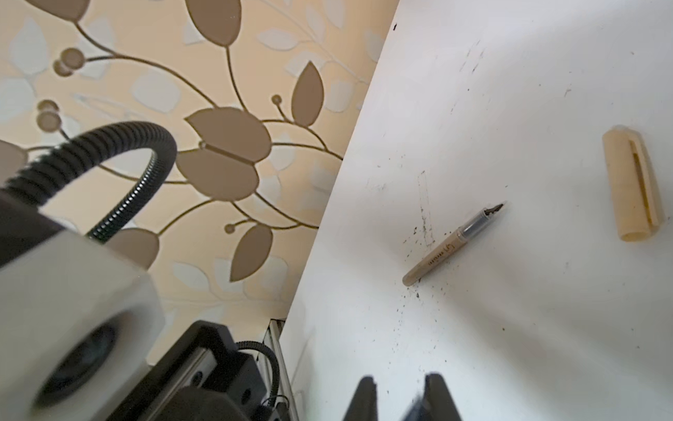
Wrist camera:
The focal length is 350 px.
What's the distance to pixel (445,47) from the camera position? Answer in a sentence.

Pixel (445,47) lies at roughly 393 millimeters from the camera.

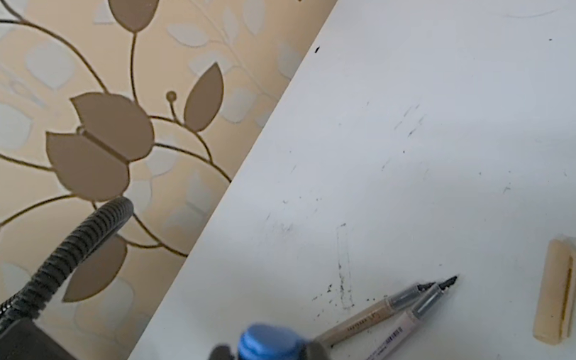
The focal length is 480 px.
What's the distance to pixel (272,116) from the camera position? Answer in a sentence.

Pixel (272,116) lies at roughly 741 millimeters from the camera.

